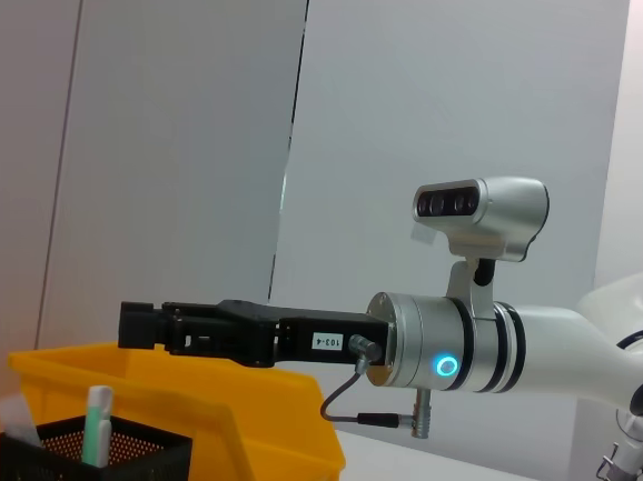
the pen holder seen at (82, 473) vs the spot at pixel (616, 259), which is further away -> the spot at pixel (616, 259)
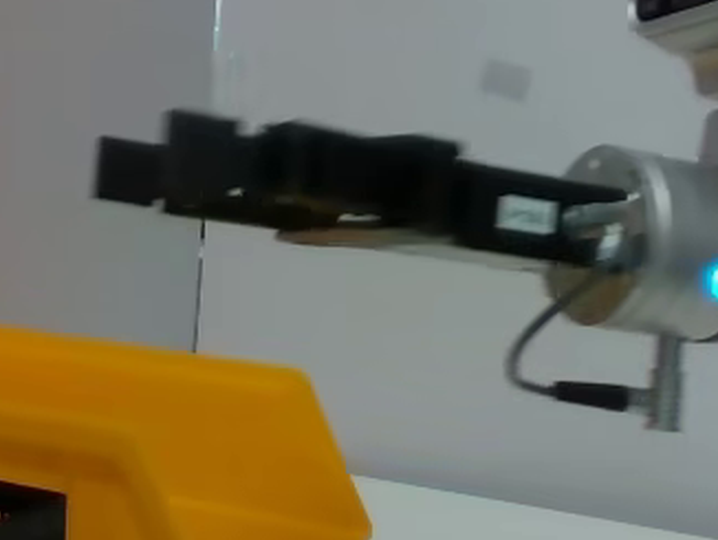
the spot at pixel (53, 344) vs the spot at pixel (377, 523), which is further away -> the spot at pixel (377, 523)
